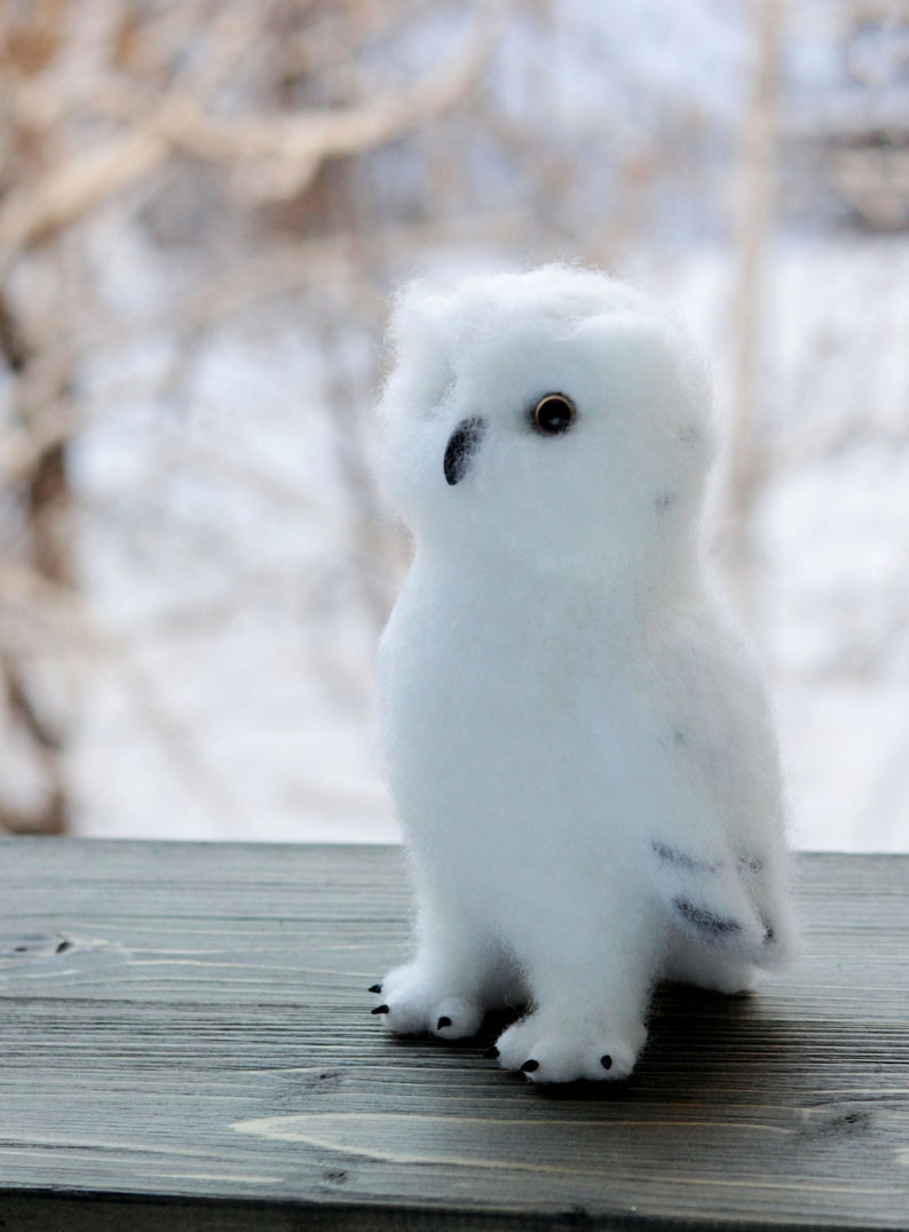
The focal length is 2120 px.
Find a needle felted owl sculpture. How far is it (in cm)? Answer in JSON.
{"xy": [564, 679], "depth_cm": 43.2}
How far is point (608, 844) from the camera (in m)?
0.43
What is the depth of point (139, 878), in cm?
58.4
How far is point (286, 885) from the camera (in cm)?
57.4
